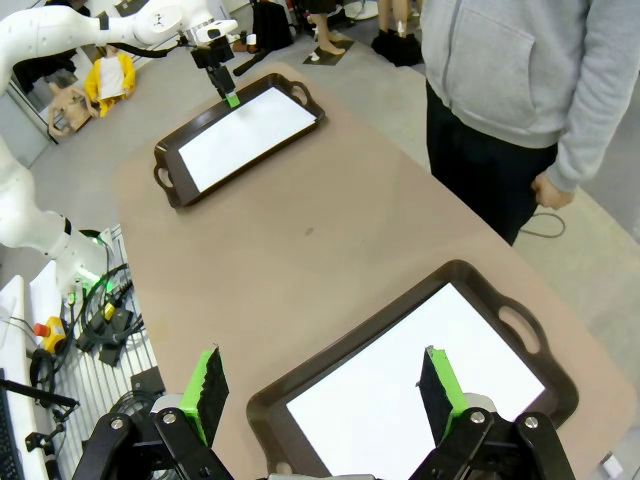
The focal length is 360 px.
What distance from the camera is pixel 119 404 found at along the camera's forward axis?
68.9 centimetres

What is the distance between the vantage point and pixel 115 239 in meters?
0.950

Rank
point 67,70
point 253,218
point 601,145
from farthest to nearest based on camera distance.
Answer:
point 67,70, point 253,218, point 601,145

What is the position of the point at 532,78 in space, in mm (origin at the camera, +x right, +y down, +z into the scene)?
(325, -266, 450)

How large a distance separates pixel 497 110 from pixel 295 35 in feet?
9.473

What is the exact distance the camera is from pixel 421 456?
0.408 metres

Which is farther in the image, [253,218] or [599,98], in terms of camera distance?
[253,218]

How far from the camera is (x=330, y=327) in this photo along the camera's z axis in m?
0.537

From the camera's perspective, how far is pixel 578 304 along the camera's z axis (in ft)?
4.031

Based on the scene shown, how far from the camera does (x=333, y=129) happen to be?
75.1 centimetres

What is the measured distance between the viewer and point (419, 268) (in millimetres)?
548

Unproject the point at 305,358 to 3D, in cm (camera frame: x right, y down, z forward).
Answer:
(-2.6, 16.2, 52.3)

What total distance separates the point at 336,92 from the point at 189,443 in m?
2.427

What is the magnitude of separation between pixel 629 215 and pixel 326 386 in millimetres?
1795

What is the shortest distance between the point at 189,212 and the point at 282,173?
0.217 meters

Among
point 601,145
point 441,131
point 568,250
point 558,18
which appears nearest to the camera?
point 558,18

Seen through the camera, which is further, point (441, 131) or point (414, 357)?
point (441, 131)

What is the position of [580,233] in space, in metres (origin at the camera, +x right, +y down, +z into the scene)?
(1.190, -0.075, 1.372)

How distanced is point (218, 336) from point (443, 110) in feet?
2.070

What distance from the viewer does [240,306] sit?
0.593 meters

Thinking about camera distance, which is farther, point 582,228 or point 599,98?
point 582,228

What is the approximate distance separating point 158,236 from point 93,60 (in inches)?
150.26

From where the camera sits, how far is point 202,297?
0.621 m
